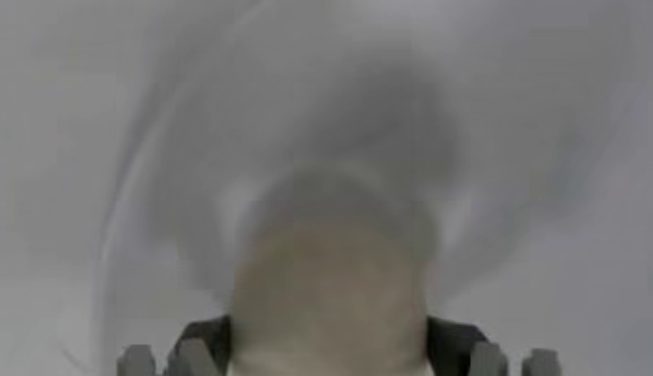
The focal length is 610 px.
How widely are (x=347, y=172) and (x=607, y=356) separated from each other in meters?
0.132

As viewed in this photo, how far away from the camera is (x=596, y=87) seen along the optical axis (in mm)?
240

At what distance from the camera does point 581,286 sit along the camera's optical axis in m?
0.250

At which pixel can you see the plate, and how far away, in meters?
[591,124], 0.243 meters

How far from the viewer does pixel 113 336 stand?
0.766ft

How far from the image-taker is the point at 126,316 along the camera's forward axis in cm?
23.3

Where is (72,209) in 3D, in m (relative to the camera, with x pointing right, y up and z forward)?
(-0.102, -0.009, 0.239)

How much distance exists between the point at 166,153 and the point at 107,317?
69 millimetres

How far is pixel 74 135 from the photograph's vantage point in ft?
0.776

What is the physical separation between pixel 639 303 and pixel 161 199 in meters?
0.197

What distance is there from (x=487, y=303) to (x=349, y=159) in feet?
0.268

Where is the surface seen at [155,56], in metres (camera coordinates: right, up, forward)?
(-0.068, 0.052, 0.236)

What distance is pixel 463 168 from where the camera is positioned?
243 millimetres

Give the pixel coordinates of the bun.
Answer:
[327,271]

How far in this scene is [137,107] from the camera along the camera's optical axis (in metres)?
0.237

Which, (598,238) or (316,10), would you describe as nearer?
(316,10)

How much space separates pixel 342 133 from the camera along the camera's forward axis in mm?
237
